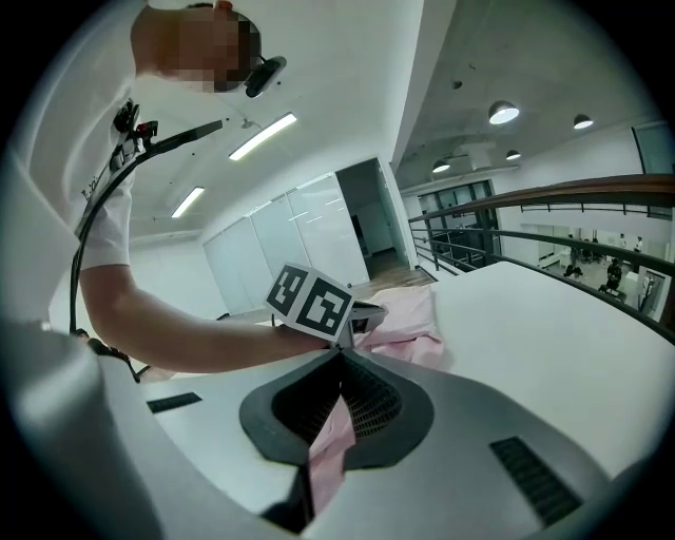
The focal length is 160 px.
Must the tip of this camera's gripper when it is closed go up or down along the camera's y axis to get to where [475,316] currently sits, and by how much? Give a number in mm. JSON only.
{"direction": "down", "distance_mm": 42}

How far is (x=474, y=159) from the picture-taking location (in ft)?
10.17

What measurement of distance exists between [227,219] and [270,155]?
1.94 m

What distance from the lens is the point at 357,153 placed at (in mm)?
2588

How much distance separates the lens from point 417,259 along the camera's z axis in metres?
2.91

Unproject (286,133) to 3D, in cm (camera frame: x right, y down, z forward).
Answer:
(-117.4, -290.5, 256.1)

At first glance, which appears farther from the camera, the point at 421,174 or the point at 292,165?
the point at 421,174

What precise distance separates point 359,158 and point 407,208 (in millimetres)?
3349

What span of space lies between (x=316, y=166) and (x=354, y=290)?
258.2 centimetres

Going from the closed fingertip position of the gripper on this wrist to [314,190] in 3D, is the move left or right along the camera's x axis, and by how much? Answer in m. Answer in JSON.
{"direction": "left", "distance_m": 0.555}

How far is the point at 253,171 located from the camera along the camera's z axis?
2962mm

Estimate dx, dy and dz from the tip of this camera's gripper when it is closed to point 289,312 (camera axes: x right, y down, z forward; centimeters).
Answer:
(-4.4, -1.5, 3.8)

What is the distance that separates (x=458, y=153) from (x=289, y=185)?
15.668 feet

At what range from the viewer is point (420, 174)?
442.8cm

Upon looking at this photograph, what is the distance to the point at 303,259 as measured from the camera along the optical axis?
11.076ft

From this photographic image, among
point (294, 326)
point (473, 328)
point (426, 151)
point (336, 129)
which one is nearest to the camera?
point (294, 326)

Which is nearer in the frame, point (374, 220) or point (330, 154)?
point (330, 154)

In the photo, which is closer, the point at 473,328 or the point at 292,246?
the point at 473,328

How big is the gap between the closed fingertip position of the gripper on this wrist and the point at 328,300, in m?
0.06

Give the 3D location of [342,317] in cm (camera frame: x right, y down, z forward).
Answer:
(-0.1, 5.0, 17.3)

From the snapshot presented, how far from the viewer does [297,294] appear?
5.84 inches

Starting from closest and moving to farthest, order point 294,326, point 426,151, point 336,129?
point 294,326 → point 336,129 → point 426,151

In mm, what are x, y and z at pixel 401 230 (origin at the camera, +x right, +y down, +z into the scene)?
(1107, -805, 2845)

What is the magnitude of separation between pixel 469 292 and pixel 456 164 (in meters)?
5.63

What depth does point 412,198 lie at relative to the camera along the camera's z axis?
514.9 centimetres

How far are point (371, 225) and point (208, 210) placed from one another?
5.34 m

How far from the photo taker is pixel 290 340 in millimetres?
177
